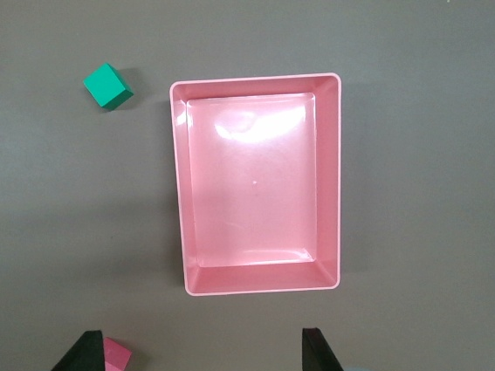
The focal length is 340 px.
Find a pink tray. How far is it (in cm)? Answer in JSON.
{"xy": [328, 188], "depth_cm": 54.2}
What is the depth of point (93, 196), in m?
0.61
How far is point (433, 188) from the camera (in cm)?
59.6
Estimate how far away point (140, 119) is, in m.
0.58
